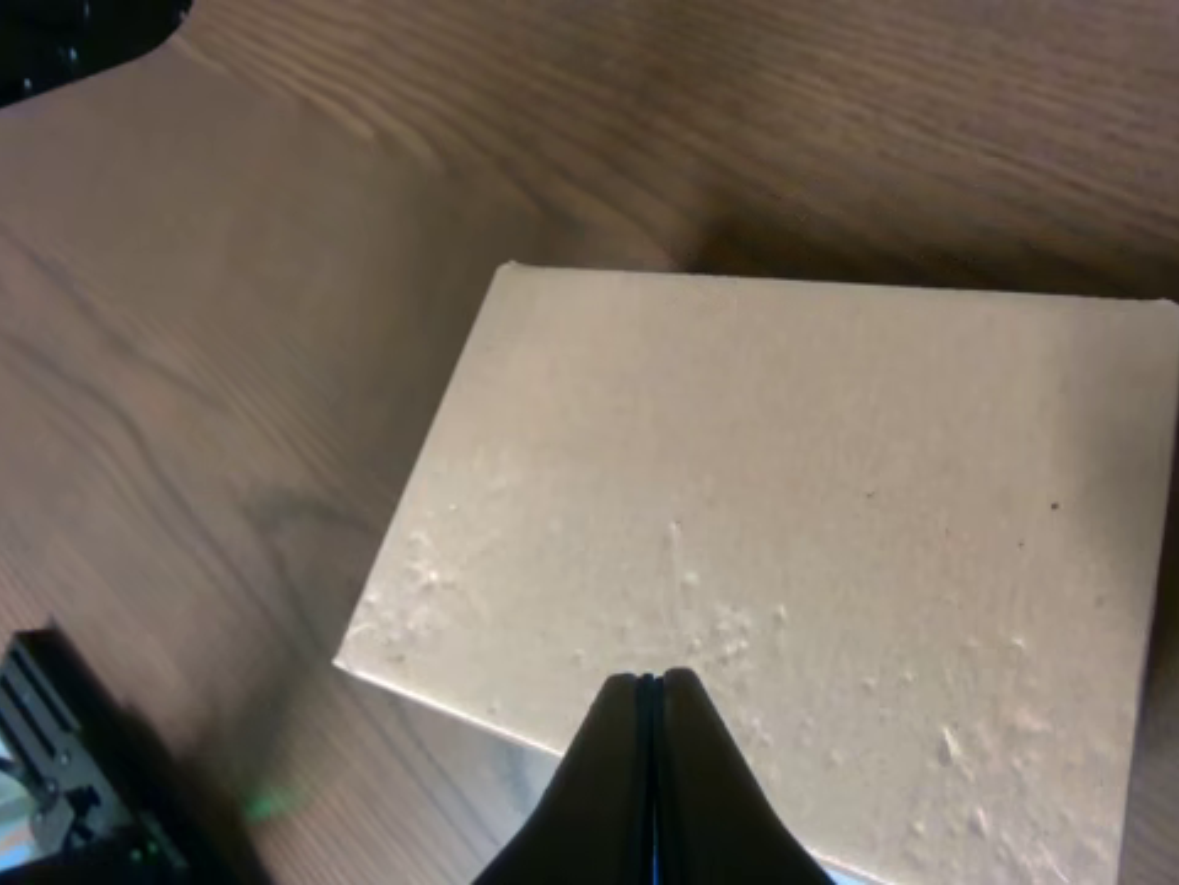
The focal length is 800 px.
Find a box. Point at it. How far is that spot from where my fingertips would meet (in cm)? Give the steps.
Where the fingertips would meet: pixel (654, 732), depth: about 9.5 cm
Box: pixel (797, 487), depth: about 19.5 cm
Forward = object depth - fingertip depth = 19.5 - 9.5 = 10.0 cm
Right of the fingertips: about 3.5 cm
Down from the fingertips: about -2.3 cm
Distance = sqrt(forward^2 + right^2 + down^2) = sqrt(10.0^2 + 3.5^2 + (-2.3)^2) = 10.8 cm
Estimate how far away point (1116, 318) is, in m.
0.184
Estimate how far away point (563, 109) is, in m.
0.387
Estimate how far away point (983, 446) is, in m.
0.179
